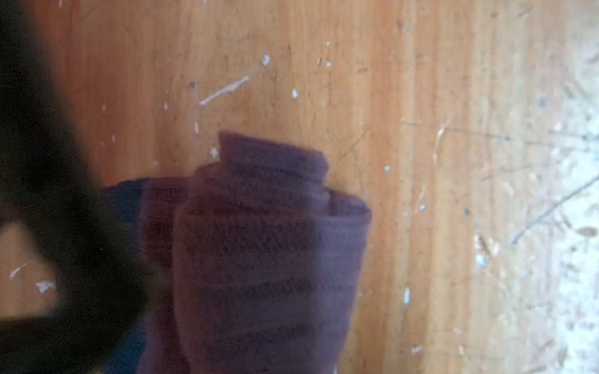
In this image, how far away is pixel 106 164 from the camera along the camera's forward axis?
13.5 centimetres

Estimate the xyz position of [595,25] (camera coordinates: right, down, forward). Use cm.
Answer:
(7.2, -3.7, 9.2)

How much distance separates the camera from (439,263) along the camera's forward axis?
0.337 ft

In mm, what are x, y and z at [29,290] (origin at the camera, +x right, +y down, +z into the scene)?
(-130, 47, 151)

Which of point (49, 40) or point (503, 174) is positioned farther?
point (49, 40)

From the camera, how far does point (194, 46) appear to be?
12.3 centimetres

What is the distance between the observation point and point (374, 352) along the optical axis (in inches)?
4.26

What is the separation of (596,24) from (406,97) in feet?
0.15

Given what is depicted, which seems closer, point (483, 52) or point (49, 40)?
point (483, 52)

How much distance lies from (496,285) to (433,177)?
33 mm

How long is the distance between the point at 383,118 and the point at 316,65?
0.088 feet

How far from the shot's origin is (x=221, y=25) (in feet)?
0.39

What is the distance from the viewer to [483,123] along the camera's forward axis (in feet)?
0.33

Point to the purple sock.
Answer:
[266, 278]

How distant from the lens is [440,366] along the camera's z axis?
10.3 cm

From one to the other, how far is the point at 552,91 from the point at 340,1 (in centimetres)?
6.2

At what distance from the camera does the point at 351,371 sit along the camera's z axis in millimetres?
110
